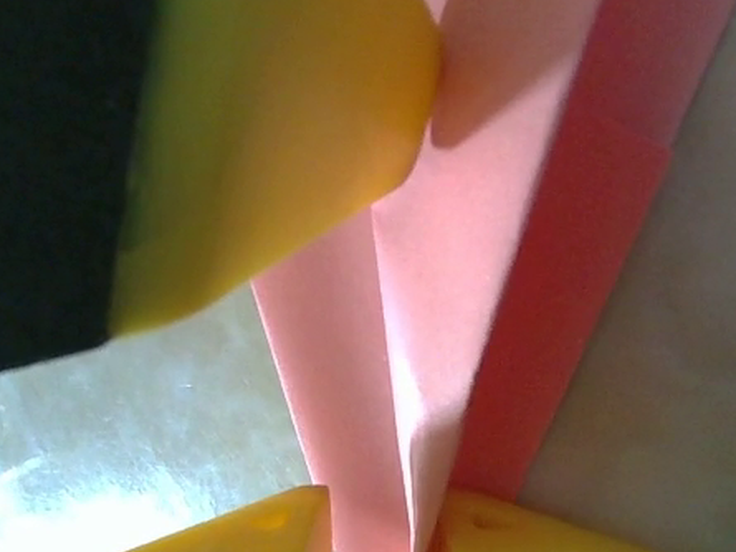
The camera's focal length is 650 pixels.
<question>How far back from the lens is the spot at <113, 491>?
a: 28 centimeters
b: 50 centimeters
c: 16 centimeters</question>
<answer>c</answer>
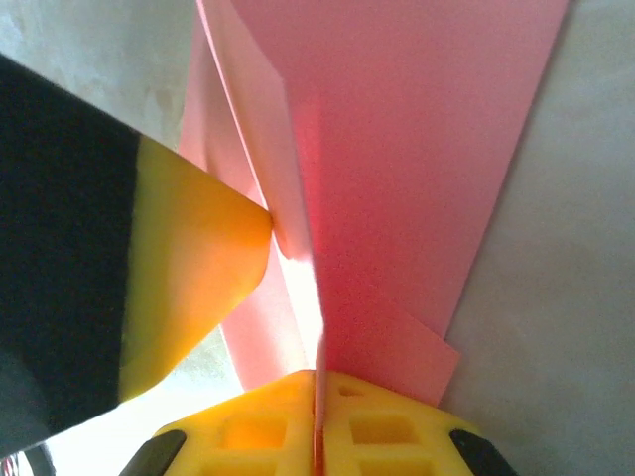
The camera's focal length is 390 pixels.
<question>How far back from the lens is the spot at <190, 147>?
a: 5 centimeters
b: 12 centimeters
c: 3 centimeters</question>
<answer>b</answer>
